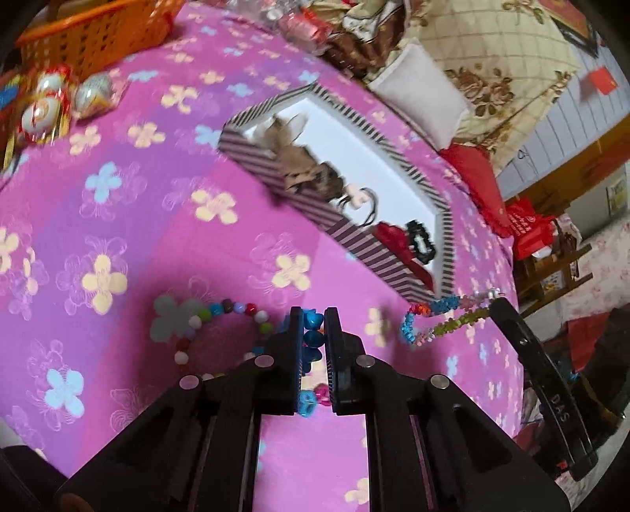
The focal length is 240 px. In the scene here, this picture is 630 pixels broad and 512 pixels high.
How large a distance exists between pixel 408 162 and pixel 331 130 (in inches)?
5.57

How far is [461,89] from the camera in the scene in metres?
0.731

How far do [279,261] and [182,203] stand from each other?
99mm

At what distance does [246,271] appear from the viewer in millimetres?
191

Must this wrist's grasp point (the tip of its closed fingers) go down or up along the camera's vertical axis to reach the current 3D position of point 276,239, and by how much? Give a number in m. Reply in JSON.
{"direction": "up", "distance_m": 0.052}

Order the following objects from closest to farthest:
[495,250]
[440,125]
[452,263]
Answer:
1. [452,263]
2. [495,250]
3. [440,125]

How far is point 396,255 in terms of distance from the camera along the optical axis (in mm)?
282

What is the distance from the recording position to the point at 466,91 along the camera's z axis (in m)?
0.725

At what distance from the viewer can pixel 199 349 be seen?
14.7 centimetres

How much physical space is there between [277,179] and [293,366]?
18.4 cm

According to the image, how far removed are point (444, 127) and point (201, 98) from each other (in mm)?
908

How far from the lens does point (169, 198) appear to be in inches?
6.92

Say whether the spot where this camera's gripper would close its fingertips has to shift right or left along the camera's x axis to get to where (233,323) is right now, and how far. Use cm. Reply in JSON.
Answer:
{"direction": "left", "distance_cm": 5.8}

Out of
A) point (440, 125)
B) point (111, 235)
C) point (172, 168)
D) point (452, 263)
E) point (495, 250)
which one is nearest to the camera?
point (111, 235)

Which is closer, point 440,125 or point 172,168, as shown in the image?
point 172,168

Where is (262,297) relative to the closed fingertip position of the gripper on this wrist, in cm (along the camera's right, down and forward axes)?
(-3.9, -0.4, 5.9)

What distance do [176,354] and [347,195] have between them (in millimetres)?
248

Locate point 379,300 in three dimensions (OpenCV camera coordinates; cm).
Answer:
(7.5, 4.7, 25.6)

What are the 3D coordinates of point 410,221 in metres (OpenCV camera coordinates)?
(0.156, -0.058, 0.358)

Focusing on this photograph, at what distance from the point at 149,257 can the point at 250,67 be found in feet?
1.241

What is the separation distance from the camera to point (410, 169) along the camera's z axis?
1.234 ft

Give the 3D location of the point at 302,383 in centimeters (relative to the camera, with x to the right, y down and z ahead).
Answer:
(-0.7, 10.0, 17.7)

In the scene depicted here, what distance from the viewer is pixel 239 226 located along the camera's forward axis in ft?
0.665

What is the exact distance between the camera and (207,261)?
176 mm

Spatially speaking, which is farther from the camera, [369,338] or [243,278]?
[369,338]

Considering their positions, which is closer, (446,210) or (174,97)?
(174,97)

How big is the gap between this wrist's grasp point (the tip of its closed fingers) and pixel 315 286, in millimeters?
90
